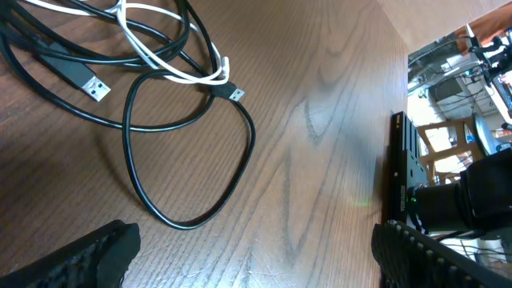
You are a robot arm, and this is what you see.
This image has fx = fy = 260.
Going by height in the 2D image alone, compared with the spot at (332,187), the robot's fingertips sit lower.
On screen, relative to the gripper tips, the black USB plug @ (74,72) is higher.
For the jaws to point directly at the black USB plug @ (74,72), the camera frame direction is up.
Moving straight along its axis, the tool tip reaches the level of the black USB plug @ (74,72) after 9.6 cm.
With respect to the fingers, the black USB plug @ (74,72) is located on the left.
